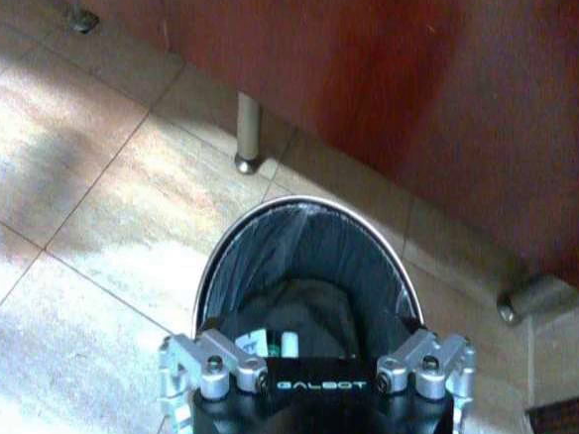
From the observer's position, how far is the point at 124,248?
601mm

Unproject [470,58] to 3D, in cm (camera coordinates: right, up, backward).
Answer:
(20.7, 13.5, -36.2)

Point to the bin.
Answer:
(301, 203)

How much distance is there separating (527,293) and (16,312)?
91.1 cm

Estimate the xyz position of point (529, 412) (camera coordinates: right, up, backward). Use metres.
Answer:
(0.443, -0.271, -0.582)

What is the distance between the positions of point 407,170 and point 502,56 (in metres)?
0.167

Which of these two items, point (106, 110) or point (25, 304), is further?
point (106, 110)

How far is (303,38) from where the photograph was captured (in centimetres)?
42.8

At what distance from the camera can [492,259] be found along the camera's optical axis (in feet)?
2.337

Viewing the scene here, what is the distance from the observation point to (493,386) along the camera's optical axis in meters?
0.603

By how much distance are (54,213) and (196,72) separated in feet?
1.281

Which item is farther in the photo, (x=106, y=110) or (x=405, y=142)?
(x=106, y=110)

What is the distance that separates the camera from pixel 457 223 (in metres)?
0.735

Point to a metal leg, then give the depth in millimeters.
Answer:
[247, 132], 638 millimeters

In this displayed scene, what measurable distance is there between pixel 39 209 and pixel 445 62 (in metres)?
0.700

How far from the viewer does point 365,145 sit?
48.9cm

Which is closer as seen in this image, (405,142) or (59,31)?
(405,142)

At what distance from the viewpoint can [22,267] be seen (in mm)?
558

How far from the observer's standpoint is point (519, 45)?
336 millimetres
